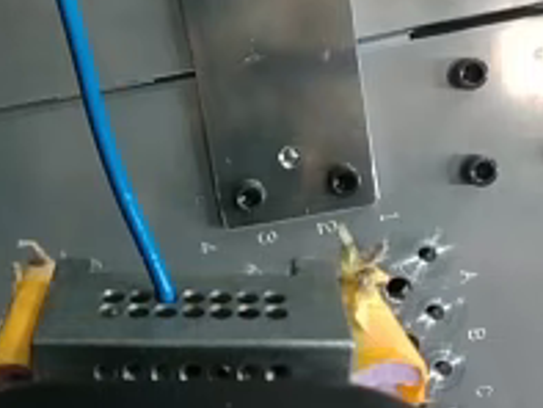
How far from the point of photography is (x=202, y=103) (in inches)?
11.04

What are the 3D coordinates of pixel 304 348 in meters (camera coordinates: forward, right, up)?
(0.106, 0.004, -0.019)

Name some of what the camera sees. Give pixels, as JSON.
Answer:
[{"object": "blue cable", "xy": [92, 100]}, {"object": "grey connector", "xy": [197, 321]}]

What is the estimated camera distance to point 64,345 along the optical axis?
0.341 ft

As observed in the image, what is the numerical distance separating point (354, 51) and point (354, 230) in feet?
0.197

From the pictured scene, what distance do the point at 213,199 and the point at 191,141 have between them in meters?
0.021

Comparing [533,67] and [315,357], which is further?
[533,67]

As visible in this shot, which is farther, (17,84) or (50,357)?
(17,84)

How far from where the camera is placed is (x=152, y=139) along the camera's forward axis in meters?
0.284

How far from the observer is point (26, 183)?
0.277m

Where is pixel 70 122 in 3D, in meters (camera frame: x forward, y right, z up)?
(0.276, -0.067, 0.027)

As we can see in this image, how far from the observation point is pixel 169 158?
28.4cm

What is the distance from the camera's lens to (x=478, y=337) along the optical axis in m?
0.302

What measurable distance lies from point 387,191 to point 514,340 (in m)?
0.071

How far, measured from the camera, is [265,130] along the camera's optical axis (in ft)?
0.917

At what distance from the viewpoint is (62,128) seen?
0.906ft

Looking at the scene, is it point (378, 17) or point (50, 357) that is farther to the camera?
point (378, 17)

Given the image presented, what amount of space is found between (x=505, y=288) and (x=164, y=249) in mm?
120
